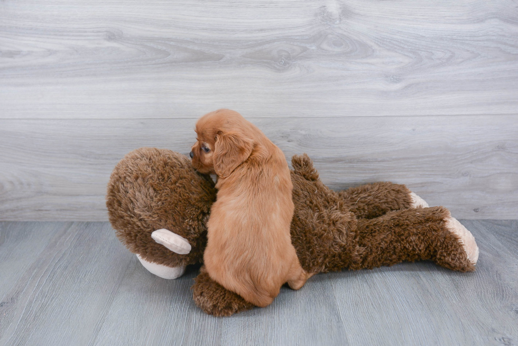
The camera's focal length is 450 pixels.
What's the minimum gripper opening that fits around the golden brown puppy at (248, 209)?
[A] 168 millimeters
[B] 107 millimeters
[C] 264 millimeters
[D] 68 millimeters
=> [B]
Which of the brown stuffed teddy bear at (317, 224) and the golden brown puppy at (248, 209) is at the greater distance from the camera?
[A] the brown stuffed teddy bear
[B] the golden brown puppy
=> [A]
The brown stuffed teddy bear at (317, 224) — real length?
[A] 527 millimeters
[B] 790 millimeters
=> [A]
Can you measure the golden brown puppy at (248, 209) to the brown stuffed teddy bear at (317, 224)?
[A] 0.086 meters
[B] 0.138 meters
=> [B]
